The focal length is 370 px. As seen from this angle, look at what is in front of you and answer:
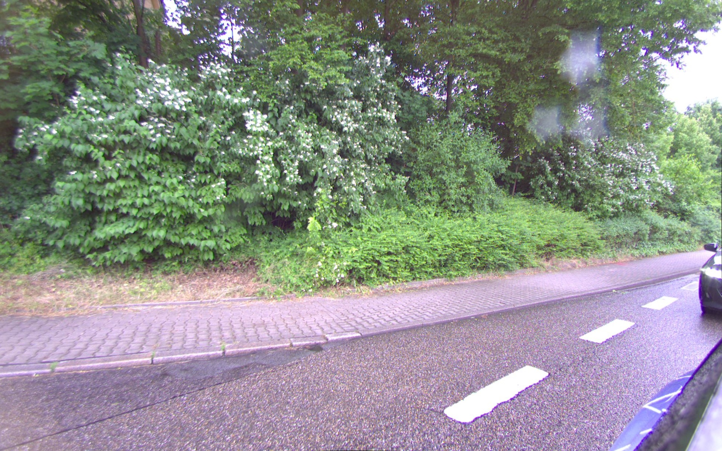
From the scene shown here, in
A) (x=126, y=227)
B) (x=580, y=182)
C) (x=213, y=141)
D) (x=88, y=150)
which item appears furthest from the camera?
(x=580, y=182)

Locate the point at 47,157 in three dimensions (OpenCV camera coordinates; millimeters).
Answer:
(-4723, -942, 5713)

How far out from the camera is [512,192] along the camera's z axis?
13627 millimetres

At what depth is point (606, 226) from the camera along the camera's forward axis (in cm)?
1180

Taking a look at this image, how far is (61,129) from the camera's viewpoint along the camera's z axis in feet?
17.6

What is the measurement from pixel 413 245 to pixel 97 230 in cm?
555

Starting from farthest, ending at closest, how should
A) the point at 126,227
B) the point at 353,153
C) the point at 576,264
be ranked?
1. the point at 576,264
2. the point at 353,153
3. the point at 126,227

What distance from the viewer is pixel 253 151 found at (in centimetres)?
628

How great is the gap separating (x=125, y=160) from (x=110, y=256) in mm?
1555

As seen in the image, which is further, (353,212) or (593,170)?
(593,170)

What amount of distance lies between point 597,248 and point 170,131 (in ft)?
40.5

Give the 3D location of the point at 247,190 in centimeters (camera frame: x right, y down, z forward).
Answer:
(-193, -53, 662)

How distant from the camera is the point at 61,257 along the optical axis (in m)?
6.28

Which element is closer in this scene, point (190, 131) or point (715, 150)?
point (190, 131)

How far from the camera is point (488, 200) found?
30.8ft

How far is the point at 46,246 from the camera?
6.50 meters

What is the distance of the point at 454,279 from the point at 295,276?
3.61 m

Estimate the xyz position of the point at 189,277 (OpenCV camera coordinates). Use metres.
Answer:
(-2.92, 0.95, 6.55)

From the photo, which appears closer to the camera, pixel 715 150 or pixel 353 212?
pixel 353 212

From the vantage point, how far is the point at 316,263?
6860 mm

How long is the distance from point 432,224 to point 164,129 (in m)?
5.50

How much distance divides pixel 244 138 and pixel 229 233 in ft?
5.61

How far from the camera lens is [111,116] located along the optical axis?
5.50m
